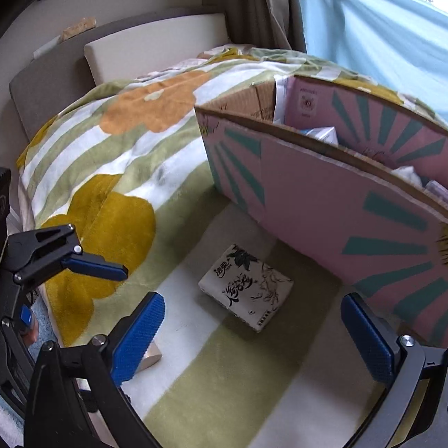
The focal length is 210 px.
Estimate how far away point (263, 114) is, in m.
0.223
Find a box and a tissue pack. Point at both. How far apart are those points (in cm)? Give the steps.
Box: pixel (354, 221), depth ~ 11.7 cm
Tissue pack: pixel (247, 286), depth ~ 15.6 cm
Gap across the image ~ 8.1 cm
Depth gap = 15.6 - 11.7 = 3.9 cm
Distance = sqrt(gap across the image**2 + depth gap**2) = sqrt(8.1**2 + 3.9**2) = 9.0 cm
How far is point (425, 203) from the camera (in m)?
0.076
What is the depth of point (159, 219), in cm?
22.4
